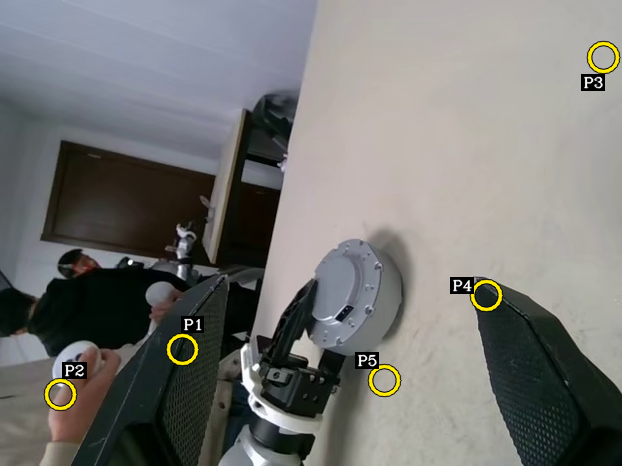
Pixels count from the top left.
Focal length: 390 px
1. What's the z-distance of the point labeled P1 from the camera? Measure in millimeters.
71
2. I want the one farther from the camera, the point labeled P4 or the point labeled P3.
point labeled P3
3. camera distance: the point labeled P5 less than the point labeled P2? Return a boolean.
True
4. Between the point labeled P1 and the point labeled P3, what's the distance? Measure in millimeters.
209
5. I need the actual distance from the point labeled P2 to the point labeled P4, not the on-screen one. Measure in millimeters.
470
